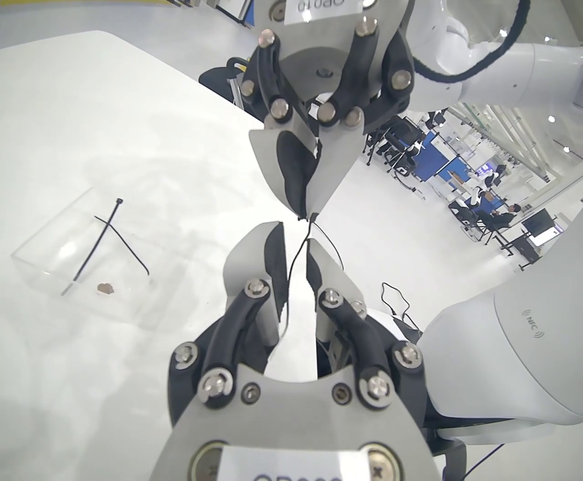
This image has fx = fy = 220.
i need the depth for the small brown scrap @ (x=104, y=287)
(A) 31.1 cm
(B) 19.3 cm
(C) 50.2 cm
(B)

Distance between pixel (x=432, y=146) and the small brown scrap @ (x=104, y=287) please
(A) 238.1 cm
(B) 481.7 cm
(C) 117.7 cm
(B)

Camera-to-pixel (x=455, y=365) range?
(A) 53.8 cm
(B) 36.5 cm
(B)

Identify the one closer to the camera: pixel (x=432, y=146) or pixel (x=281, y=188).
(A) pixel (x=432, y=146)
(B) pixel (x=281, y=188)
(B)

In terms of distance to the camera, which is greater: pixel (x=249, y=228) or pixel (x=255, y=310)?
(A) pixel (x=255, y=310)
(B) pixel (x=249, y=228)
(B)

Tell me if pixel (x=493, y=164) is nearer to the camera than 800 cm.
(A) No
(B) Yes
(B)

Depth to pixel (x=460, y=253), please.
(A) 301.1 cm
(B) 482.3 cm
(A)

